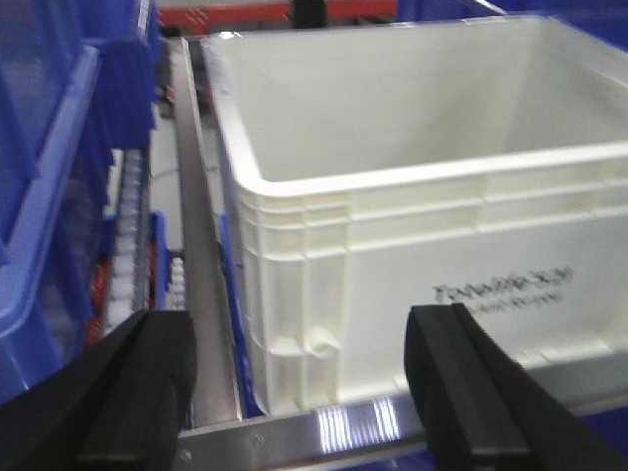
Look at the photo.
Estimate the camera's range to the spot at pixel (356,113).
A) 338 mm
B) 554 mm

B) 554 mm

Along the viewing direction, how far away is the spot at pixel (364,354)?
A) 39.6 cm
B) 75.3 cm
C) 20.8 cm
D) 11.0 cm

A) 39.6 cm

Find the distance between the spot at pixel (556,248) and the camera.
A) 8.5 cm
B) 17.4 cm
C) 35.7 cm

C) 35.7 cm

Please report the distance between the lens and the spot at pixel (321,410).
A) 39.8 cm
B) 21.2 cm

A) 39.8 cm

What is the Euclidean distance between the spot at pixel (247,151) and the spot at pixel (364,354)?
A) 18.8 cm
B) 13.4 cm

A) 18.8 cm

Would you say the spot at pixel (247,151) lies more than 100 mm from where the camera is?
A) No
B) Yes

B) Yes

